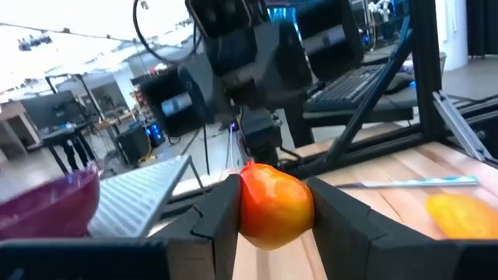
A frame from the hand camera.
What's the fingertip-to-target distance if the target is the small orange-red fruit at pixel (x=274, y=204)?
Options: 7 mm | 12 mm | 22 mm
22 mm
